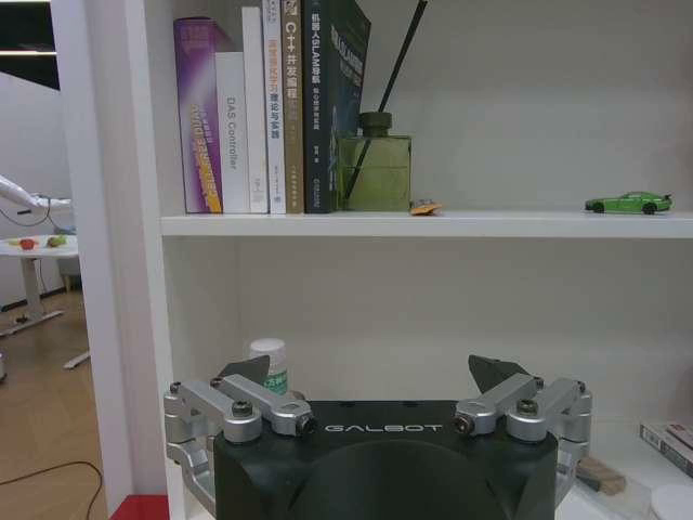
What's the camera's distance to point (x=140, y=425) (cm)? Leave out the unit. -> 73.7
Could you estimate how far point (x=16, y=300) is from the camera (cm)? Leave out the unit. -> 386.9
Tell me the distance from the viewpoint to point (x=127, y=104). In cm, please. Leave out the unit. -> 64.1
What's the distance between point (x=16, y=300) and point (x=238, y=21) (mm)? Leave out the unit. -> 4422
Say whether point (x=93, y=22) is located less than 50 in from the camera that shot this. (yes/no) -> Yes.
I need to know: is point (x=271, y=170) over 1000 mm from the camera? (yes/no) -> No.
